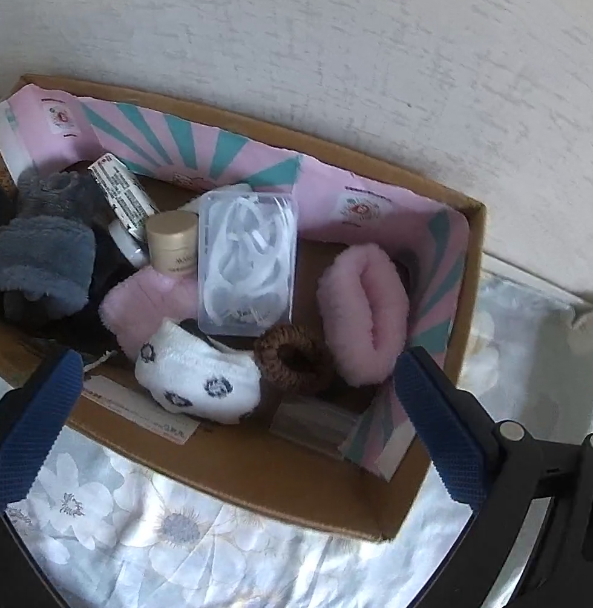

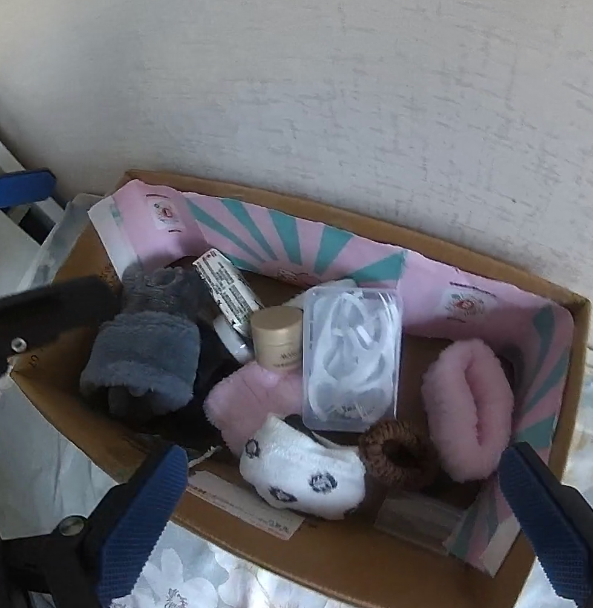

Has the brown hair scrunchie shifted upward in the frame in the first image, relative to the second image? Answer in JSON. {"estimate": "yes"}
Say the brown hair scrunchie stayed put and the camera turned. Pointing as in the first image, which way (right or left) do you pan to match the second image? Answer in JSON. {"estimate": "left"}
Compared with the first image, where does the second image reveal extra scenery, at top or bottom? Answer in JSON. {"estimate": "top"}
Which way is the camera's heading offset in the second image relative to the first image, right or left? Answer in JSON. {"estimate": "left"}
